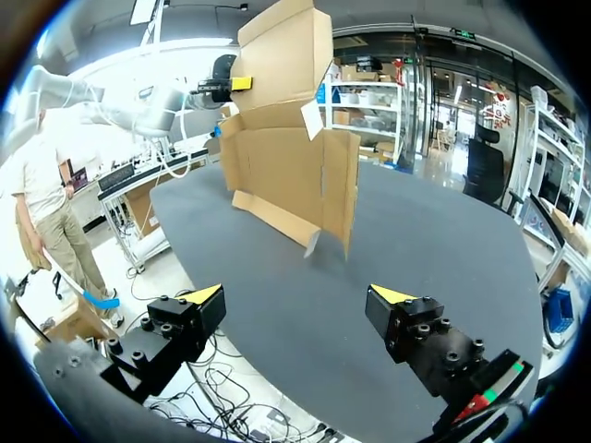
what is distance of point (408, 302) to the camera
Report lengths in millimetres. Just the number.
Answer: 72
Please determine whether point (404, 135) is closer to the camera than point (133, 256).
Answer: no
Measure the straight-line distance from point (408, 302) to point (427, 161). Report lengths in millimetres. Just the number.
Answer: 4710
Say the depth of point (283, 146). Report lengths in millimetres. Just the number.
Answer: 269
